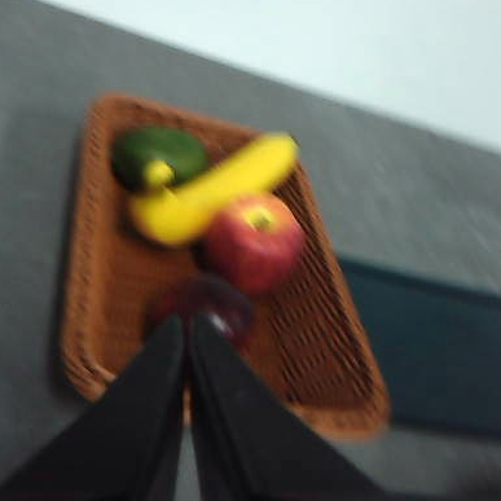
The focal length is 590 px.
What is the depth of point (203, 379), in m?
0.095
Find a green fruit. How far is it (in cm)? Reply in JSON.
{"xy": [159, 153], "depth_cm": 46.3}
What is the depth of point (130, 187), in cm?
48.5
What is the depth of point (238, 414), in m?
0.082
